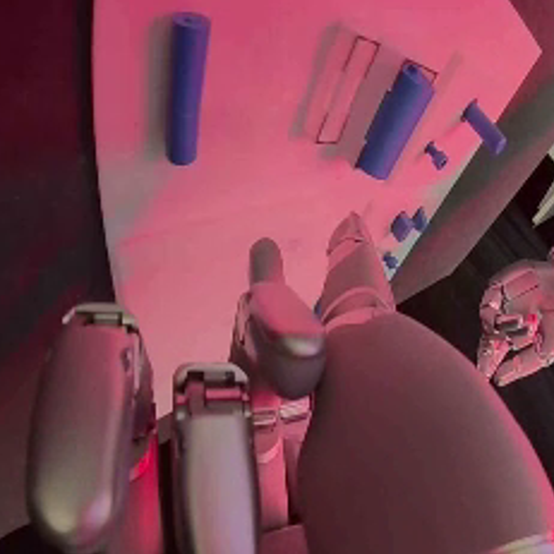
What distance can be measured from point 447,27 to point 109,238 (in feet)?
0.740

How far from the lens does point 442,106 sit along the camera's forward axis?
0.227 metres

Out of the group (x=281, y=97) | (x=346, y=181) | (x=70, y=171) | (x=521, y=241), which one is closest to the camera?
(x=70, y=171)

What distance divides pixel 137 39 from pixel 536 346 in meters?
0.430

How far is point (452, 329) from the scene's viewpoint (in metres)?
1.102

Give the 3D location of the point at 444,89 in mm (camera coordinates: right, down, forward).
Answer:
(124, -121, 214)

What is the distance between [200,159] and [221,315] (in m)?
0.133

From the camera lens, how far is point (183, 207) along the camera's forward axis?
0.575ft

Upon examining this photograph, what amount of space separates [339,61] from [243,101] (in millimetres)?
51

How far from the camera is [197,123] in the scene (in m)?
0.130

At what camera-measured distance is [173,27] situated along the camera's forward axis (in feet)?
0.338

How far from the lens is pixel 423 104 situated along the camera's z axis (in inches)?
6.61

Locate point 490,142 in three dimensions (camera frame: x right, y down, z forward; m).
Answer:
(0.176, -0.099, 0.228)

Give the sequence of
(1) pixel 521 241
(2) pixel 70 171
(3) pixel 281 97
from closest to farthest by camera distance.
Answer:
1. (2) pixel 70 171
2. (3) pixel 281 97
3. (1) pixel 521 241

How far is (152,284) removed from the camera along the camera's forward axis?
0.652 ft

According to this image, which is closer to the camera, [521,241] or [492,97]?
[492,97]

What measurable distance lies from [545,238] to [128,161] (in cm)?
273.4

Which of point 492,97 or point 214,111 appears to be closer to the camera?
point 214,111

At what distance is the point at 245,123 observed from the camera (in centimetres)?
16.1

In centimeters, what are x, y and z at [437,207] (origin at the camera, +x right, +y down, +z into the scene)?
(20.7, -7.8, 38.6)

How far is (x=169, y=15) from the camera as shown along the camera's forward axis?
10.7 cm

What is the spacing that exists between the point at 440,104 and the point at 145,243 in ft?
0.740

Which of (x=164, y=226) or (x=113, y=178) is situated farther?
(x=164, y=226)
